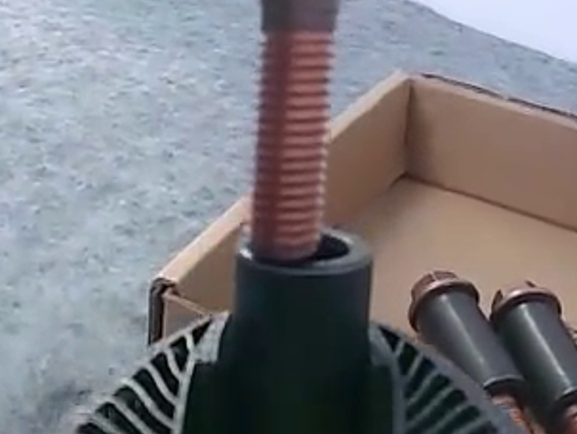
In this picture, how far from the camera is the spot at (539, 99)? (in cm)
Its depth is about 43.7 centimeters.

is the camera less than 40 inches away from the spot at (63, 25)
Yep.

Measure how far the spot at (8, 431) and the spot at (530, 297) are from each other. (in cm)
About 14.2 centimeters, straight-line.

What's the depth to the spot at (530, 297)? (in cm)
Looks like 24.6 centimeters.

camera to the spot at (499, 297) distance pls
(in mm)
The spot at (499, 297) sits about 250 millimeters away.

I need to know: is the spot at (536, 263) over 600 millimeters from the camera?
Nope.

